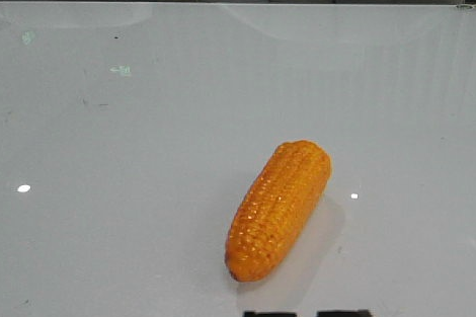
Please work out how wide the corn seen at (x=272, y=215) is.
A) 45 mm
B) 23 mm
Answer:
A
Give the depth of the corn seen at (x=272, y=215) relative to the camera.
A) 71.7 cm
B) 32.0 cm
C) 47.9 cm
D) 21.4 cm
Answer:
B
